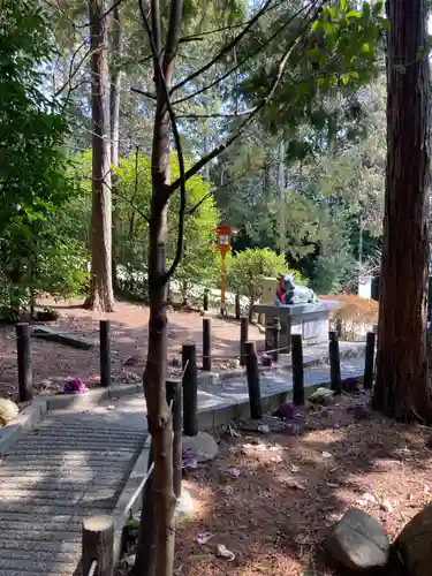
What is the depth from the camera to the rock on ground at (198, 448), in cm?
439.3
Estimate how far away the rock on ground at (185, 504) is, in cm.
347.5
